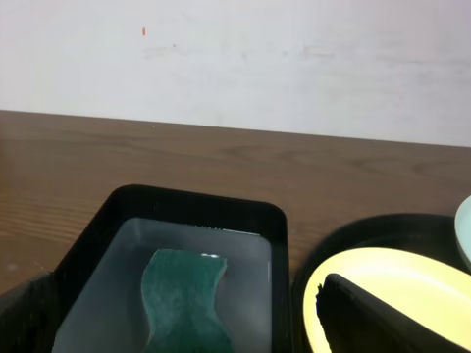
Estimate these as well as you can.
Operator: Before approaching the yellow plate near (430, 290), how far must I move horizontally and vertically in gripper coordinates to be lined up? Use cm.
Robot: Go 21.8 centimeters right and 14.6 centimeters down.
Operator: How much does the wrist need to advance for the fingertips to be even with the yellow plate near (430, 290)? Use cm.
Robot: That'd be 14.1 centimeters.
